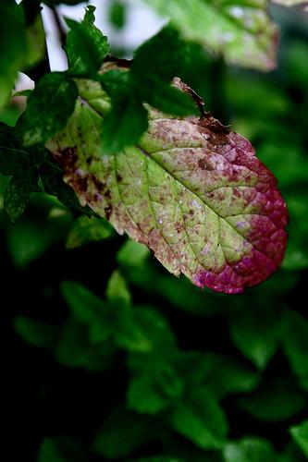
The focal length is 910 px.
Input: The leaf located at (183, 196) less wide than 5 cm?
Output: Yes.
